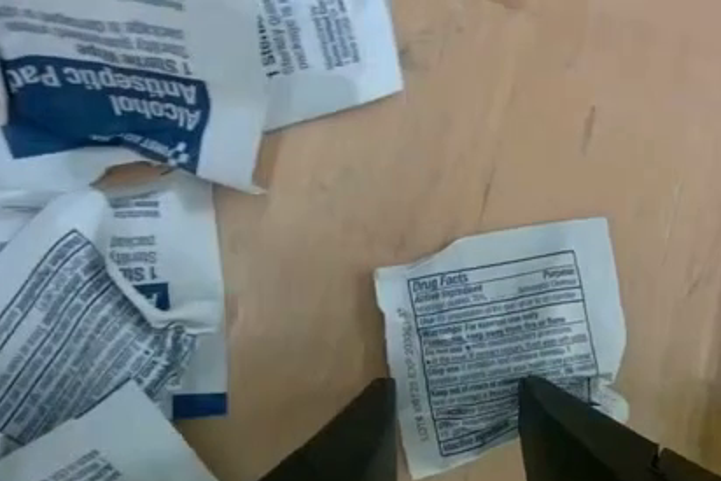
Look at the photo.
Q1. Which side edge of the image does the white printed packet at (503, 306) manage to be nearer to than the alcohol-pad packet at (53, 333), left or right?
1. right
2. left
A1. 1.

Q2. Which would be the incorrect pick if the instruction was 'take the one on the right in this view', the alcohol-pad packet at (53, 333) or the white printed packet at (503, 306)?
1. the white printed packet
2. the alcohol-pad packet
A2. 2.

